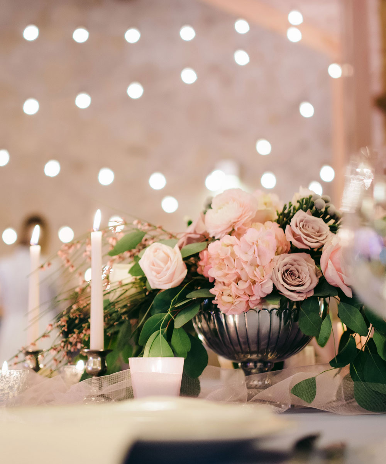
The width across the tall lit candle seen at (97, 287) works out to 17 millimetres.
At its longest, the silver candlestick holder seen at (96, 372) measures roughly 77 millimetres.
Taking its longest dimension, the silver footed bowl seen at (252, 335) measures about 174 millimetres.
To fit around the frosted glass votive seen at (156, 376), the fingers should spread 66 millimetres.
Tip to tip, the tall lit candle seen at (97, 287) measures about 208 millimetres.
Looking at the frosted glass votive seen at (156, 376) and the silver footed bowl seen at (252, 335), the camera sits closer to the frosted glass votive.
The blush rose seen at (163, 266) has a width of 71 millimetres.
